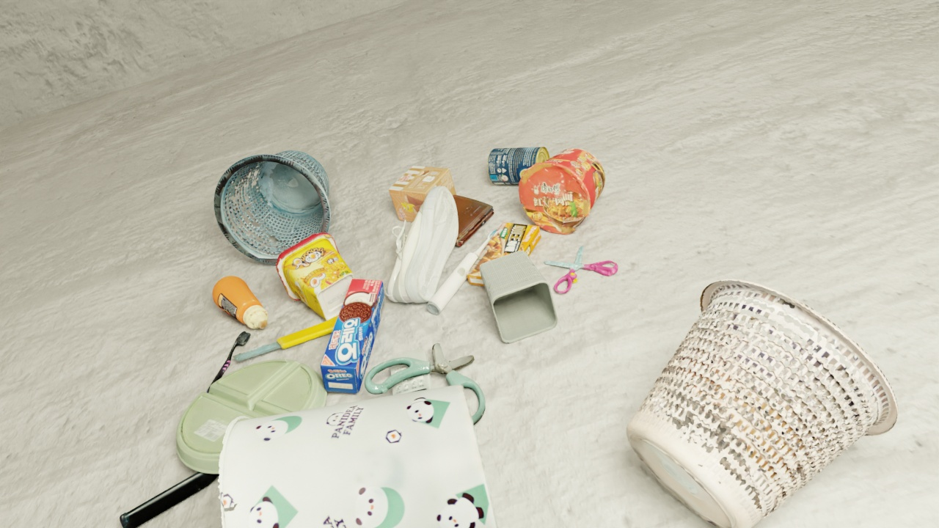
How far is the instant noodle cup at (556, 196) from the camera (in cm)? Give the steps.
Edge pixels: (518, 186), (604, 186)
Actual span parallel to the image plane: about 15.4 cm
Span in pixels = 604 - 518 = 86 px
Focal length: about 670 px
Distance from the camera = focal length * actual span / span in pixels = 670 * 15.4 / 86 = 120.0 cm
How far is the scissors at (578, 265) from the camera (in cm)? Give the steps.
Edge pixels: (553, 289), (617, 264)
Actual span parallel to the image plane: about 11.3 cm
Span in pixels = sqrt((617 - 553)^2 + (289 - 264)^2) = 69 px
Distance from the camera = focal length * actual span / span in pixels = 670 * 11.3 / 69 = 109.7 cm
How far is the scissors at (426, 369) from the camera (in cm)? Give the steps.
Edge pixels: (365, 375), (485, 410)
Actual span parallel to the image plane: about 17.4 cm
Span in pixels = sqrt((485 - 365)^2 + (410 - 375)^2) = 125 px
Distance from the camera = focal length * actual span / span in pixels = 670 * 17.4 / 125 = 93.3 cm
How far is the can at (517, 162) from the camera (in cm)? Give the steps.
Edge pixels: (488, 159), (549, 157)
Actual span parallel to the image plane: about 12.4 cm
Span in pixels = sqrt((549 - 488)^2 + (159 - 157)^2) = 61 px
Distance from the camera = focal length * actual span / span in pixels = 670 * 12.4 / 61 = 136.2 cm
